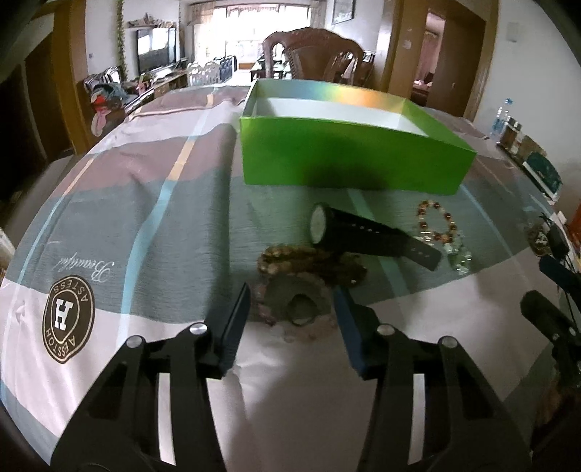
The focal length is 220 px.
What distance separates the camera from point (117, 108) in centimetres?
175.7

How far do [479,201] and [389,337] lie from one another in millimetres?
321

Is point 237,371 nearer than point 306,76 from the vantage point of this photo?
Yes

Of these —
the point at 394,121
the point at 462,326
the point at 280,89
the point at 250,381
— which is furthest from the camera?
the point at 394,121

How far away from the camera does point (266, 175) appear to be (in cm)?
21.0

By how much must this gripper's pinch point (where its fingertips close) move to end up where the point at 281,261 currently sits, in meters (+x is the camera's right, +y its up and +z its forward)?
(-0.006, 0.012, 0.025)

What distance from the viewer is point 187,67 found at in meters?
3.43

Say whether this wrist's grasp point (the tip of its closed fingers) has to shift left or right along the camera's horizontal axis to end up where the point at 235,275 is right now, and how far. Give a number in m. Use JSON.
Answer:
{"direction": "left", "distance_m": 0.038}

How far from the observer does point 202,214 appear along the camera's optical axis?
18.3 centimetres

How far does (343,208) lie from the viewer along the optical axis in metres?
0.21

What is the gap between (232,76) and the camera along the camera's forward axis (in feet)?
13.37

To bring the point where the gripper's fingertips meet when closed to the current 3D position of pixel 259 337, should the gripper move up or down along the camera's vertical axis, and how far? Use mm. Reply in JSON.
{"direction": "down", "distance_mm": 29}

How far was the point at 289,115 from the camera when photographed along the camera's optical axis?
1.126 ft

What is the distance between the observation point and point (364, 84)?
2.06m

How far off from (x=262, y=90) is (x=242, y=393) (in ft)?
1.25

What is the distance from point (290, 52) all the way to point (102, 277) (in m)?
1.02

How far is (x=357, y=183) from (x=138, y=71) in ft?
14.36

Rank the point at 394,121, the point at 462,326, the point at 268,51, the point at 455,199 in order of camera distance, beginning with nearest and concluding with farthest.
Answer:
1. the point at 462,326
2. the point at 455,199
3. the point at 394,121
4. the point at 268,51

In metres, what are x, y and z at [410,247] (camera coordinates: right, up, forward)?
(0.095, -0.013, 0.159)

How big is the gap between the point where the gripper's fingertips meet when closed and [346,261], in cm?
5.0

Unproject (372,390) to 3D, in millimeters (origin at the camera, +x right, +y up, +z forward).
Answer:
(49, -95, 101)

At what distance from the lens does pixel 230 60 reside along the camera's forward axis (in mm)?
3798

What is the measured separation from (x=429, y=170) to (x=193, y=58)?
19.738ft

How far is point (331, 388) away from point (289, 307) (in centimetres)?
5.8

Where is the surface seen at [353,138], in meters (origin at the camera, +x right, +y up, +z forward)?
(0.056, 0.082, 0.182)

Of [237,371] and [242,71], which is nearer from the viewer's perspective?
[237,371]

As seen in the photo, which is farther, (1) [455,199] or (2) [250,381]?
(1) [455,199]
